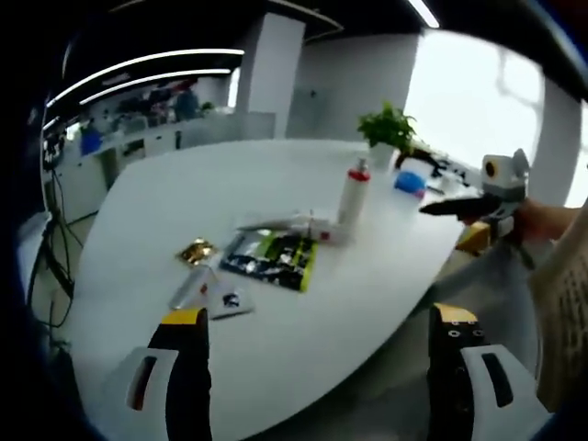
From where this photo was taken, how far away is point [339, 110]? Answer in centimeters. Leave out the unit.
257.7

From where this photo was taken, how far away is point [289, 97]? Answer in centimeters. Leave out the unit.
245.7

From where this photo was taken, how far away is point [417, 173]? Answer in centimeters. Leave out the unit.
68.0

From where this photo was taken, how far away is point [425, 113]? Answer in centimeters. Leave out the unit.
177.4

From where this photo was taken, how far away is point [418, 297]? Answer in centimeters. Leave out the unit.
28.8

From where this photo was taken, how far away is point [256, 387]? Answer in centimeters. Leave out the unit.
15.1

